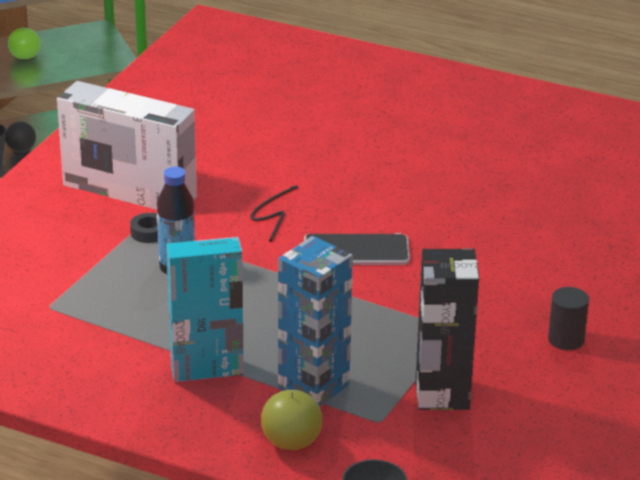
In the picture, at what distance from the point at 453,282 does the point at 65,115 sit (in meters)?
0.78

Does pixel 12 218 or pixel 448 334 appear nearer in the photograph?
pixel 448 334

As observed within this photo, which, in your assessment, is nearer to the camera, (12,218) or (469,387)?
(469,387)

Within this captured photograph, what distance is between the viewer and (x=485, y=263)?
111.27 inches

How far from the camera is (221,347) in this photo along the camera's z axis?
100.93 inches

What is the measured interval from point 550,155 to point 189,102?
1.986 feet

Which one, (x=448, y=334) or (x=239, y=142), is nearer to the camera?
(x=448, y=334)

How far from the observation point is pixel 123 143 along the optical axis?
2.90m

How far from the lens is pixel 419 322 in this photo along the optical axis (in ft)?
8.26

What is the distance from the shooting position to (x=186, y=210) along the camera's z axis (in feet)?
8.96

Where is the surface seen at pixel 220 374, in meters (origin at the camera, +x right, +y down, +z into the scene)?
(-0.133, 0.180, 2.588)

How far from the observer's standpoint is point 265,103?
3.21 metres

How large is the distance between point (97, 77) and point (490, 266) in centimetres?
142.8

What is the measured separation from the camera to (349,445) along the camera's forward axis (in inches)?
97.58

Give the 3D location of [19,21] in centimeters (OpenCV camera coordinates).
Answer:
(-72.6, -52.8, 467.3)

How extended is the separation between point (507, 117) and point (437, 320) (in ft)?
2.63

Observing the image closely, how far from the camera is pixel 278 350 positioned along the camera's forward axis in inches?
99.81
